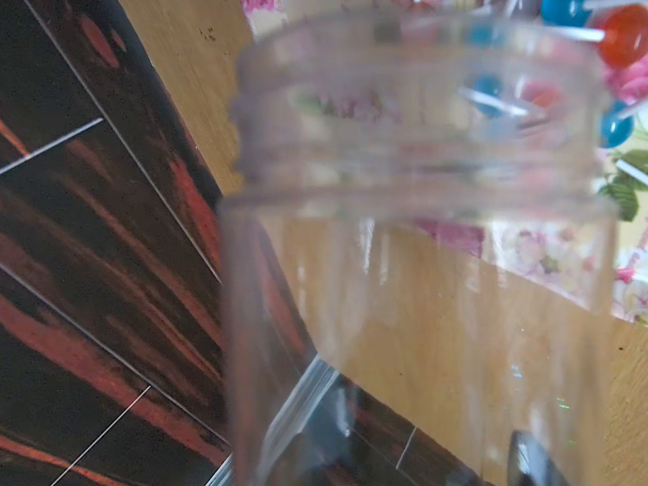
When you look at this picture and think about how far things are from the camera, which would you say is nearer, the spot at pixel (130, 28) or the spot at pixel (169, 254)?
spot at pixel (130, 28)
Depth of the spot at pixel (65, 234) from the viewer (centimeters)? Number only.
31.5
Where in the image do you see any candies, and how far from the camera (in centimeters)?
(621, 34), 8.5 cm
